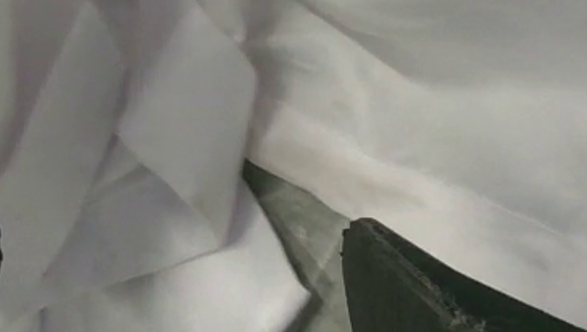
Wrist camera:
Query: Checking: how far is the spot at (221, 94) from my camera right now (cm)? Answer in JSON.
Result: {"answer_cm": 22.3}
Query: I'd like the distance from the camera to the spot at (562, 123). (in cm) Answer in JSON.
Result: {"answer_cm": 17.3}
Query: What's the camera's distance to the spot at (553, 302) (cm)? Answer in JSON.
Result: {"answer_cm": 17.7}
